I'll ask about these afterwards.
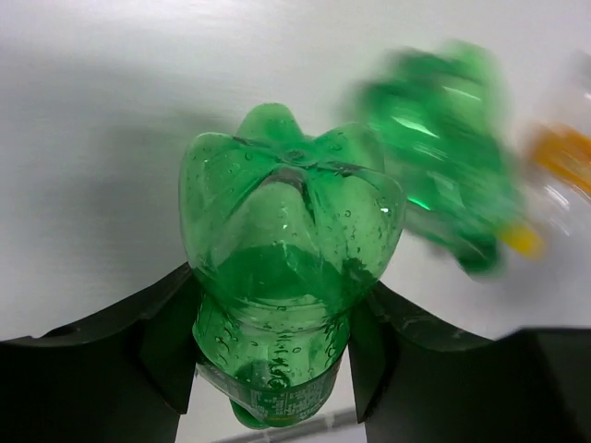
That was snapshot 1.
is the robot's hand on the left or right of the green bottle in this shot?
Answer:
left
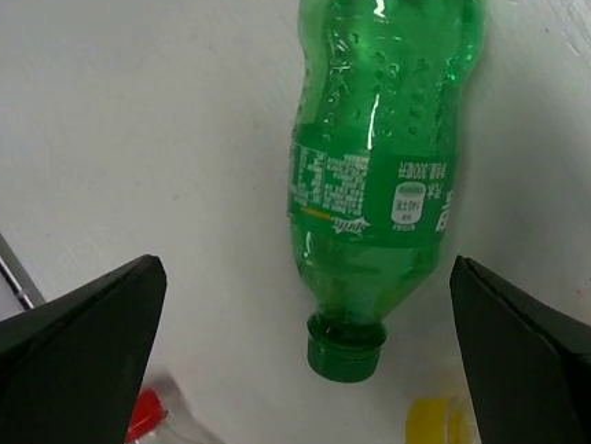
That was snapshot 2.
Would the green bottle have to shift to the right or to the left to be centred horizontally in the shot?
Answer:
left
